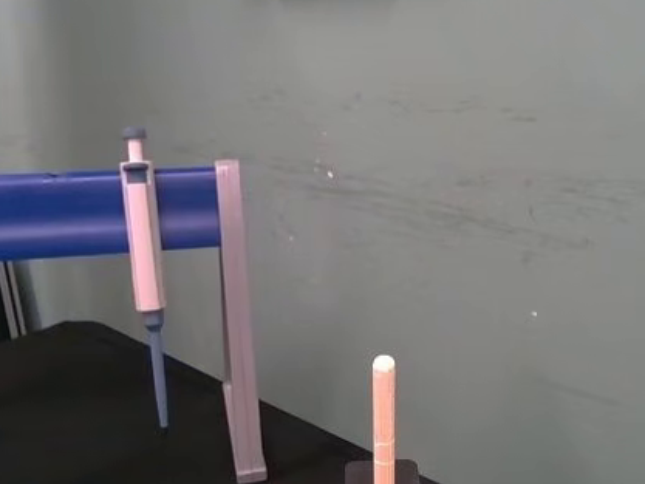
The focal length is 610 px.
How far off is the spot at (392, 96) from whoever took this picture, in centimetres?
79.1cm.
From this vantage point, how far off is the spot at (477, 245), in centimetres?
75.9cm.
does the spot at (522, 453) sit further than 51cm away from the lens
Yes.
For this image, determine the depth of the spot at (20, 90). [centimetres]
144.8cm.
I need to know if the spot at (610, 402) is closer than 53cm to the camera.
No.
